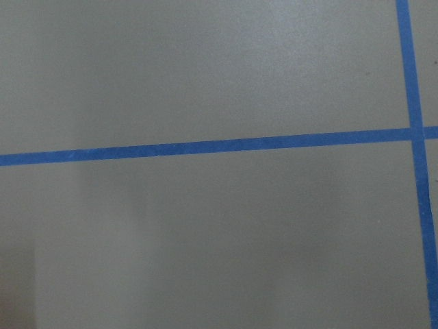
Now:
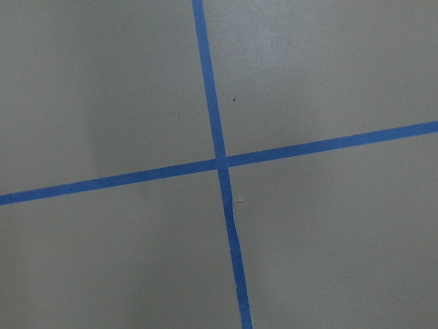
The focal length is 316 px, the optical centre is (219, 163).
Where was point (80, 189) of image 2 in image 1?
[242, 149]
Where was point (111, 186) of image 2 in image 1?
[280, 148]
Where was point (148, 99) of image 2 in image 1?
[331, 53]
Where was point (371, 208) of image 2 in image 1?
out of view
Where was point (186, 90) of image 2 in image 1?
[378, 46]
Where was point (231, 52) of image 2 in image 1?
[434, 9]
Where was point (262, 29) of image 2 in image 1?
out of view
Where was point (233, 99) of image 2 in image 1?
[434, 62]
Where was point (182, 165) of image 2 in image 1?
[368, 132]
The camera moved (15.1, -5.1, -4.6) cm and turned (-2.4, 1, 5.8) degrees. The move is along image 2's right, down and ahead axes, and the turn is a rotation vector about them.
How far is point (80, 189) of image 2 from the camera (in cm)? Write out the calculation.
In image 1: (242, 149)
Lens distortion: small
Corrected for the turn = (242, 149) rotated by (2.4, -1, -5.8) degrees = (234, 134)
Shift in x = 234 - 80 = 154 px
Pixels from centre = 234 - 219 = 15 px
Depth = (focal length * move right - pixels from centre * move ahead) / shift = (316 * 15.1 - 15 * (-4.6)) / 154 = (4771.6 - (-69)) / 154 = 4840.6 / 154 = 31.4 cm
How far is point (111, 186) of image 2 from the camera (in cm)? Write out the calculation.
In image 1: (280, 148)
Lens distortion: small
Corrected for the turn = (280, 148) rotated by (2.4, -1, -5.8) degrees = (272, 129)
Shift in x = 272 - 111 = 161 px
Pixels from centre = 272 - 219 = 53 px
Depth = (focal length * move right - pixels from centre * move ahead) / shift = (316 * 15.1 - 53 * (-4.6)) / 161 = (4771.6 - (-243.8)) / 161 = 5015.4 / 161 = 31.2 cm
